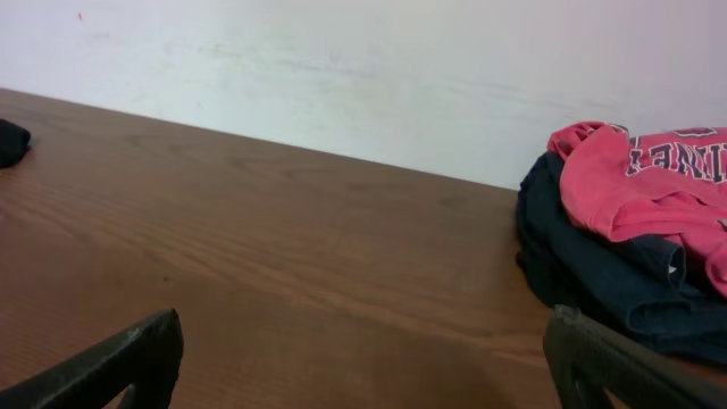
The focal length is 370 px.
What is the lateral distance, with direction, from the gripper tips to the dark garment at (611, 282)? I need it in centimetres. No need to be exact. right: 20
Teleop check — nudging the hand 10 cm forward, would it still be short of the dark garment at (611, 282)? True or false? true
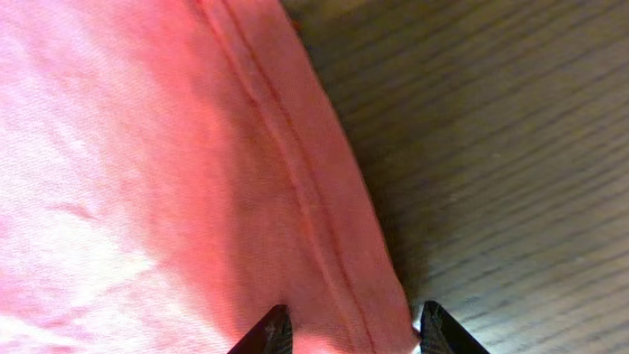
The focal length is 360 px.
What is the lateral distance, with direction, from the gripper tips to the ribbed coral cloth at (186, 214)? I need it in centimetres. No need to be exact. left: 5
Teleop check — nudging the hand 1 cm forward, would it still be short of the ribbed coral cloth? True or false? true
